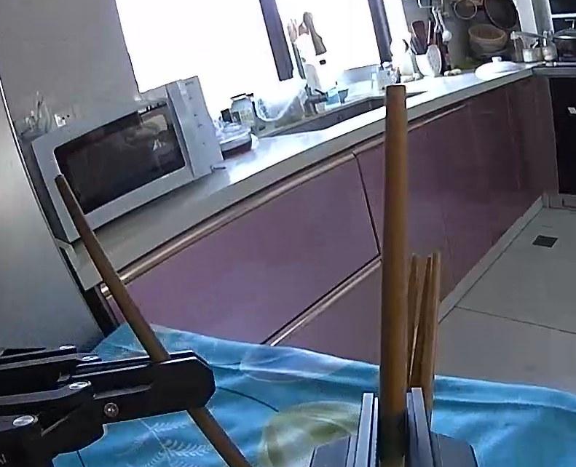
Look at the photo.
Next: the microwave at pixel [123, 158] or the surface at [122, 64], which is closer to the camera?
The microwave at pixel [123, 158]
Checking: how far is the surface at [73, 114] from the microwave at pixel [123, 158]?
406 mm
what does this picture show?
a robot gripper and some wooden sticks over a blue patterned cloth, with a kitchen counter and purple cabinets in the background.
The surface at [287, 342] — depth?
1076 mm
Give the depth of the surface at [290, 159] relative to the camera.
1051 mm
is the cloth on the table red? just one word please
blue
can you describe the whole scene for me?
it's a kitchen with glossy purple cabinets under a long light counter, with a microwave at the left end and a bright window behind. in front there's a table with a blue patterned cloth, where a black gripper is next to a slanted wooden stick. a few more wooden sticks stand upright toward the right.
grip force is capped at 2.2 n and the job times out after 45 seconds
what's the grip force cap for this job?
2.2 n
